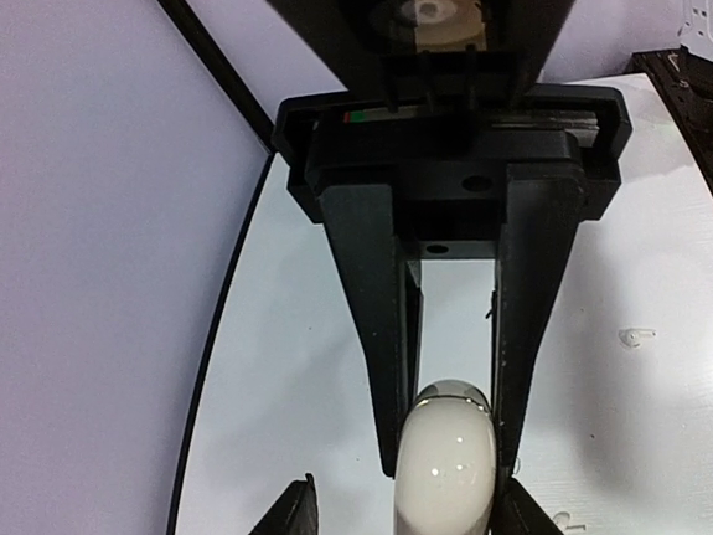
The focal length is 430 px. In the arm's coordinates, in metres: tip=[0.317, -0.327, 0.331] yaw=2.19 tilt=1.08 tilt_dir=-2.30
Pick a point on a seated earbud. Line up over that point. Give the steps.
Seated earbud: at (444, 479)
Going straight down, the gripper lands at: (397, 499)
Offset right in the image ≈ 0.015 m
Offset up in the image ≈ 0.003 m
Image right, in the arm's axes = (cos(yaw), sin(yaw)) = (cos(2.19), sin(2.19)) = (-0.580, 0.814)
Image up, in the arm's axes = (-sin(yaw), cos(yaw)) = (-0.814, -0.580)
Move = offset right × image right + offset up × image up = 0.015 × (-0.580, 0.814) + 0.003 × (-0.814, -0.580) = (-0.011, 0.010) m
Target = tip + move = (0.317, -0.327) + (-0.011, 0.010) = (0.306, -0.317) m
Distance to move = √((-0.011)² + 0.010²) = 0.015 m
Lined up already (within 0.02 m)? 0.015 < 0.02, so yes
